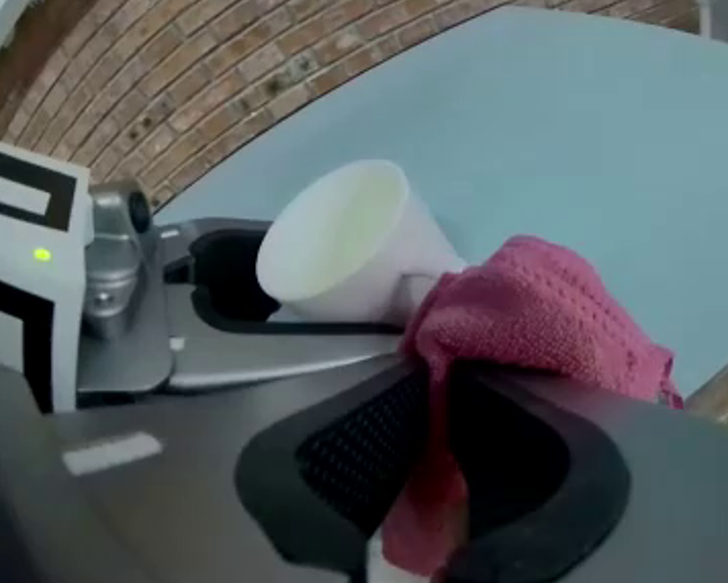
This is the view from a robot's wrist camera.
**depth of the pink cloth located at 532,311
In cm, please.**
8.6 cm

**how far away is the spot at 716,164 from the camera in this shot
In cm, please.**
10.6 cm

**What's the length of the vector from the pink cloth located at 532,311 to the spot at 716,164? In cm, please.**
19.4 cm

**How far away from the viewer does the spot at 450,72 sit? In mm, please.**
387 mm

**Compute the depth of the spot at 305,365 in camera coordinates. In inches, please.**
4.1 in

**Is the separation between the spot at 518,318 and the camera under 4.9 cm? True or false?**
false

